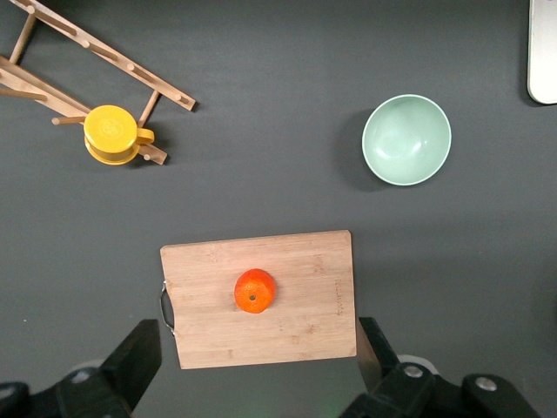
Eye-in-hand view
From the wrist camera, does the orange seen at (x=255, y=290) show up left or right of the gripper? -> Going by the photo, left.
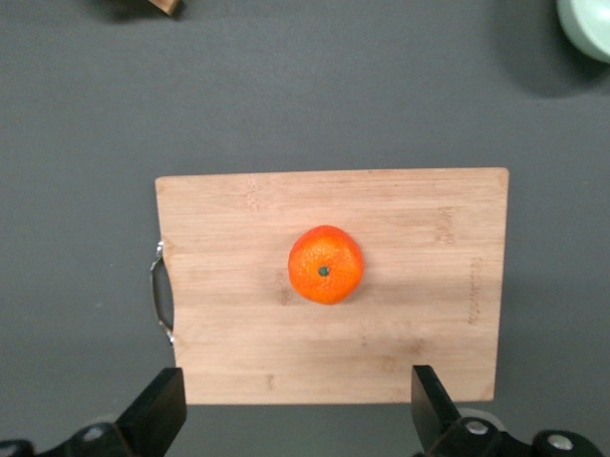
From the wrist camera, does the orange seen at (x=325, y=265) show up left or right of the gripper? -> Going by the photo, right.
